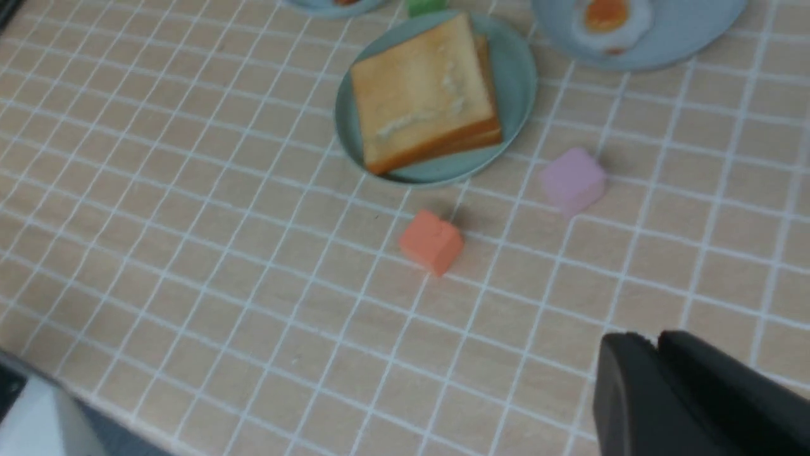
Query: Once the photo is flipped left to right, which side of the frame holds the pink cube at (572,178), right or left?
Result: left
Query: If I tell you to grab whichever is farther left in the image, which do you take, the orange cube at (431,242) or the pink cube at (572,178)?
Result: the orange cube
